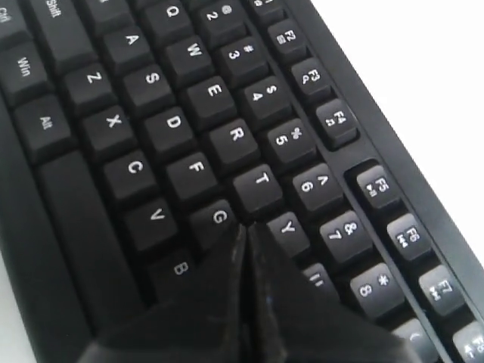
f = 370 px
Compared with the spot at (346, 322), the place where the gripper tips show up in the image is higher.
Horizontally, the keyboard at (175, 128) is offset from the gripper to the left.
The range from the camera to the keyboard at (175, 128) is 13.3 cm.
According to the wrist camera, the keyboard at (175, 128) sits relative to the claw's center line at 4.0 cm up.
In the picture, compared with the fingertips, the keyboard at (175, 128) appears higher.
